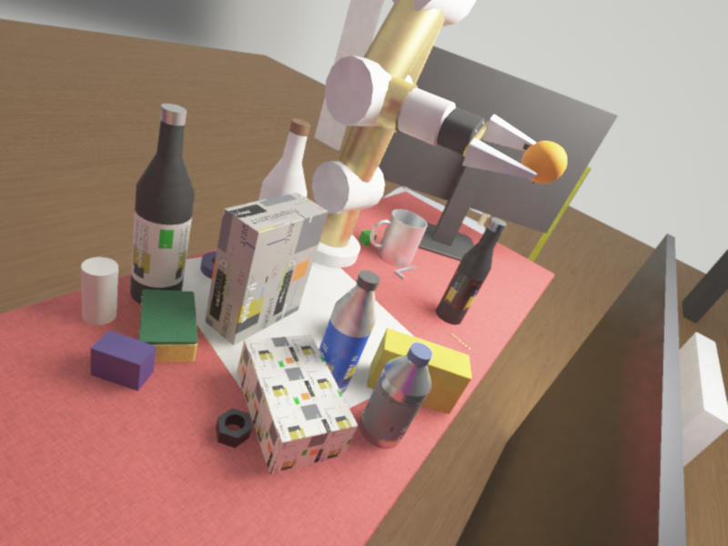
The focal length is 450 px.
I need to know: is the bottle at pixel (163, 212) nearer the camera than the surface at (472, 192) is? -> yes
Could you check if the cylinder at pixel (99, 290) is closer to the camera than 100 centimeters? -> yes
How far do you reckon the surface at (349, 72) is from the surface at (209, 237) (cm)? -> It's about 154.7 centimeters.
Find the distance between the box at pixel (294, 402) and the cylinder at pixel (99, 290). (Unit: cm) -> I'd say 30.8 centimeters.
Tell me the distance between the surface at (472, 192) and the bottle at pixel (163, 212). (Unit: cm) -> They're about 77.6 centimeters apart.
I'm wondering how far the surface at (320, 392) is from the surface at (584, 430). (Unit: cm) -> Looks like 43.6 centimeters.
